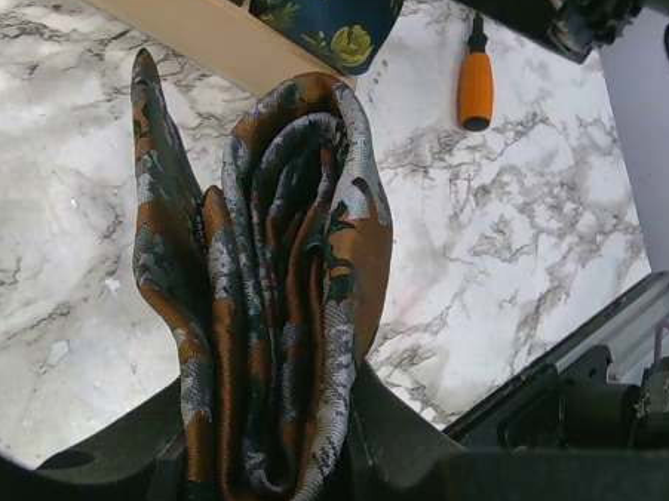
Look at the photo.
The picture puts pixel [165, 183] at a depth of 0.122 metres.
From the lens, pixel [123, 73] is about 0.307 metres away.
Of pixel [245, 226] and pixel [168, 45], the one farther from the camera is pixel [168, 45].
Of pixel [592, 329] and pixel [226, 248], the more remote from the camera is pixel [592, 329].
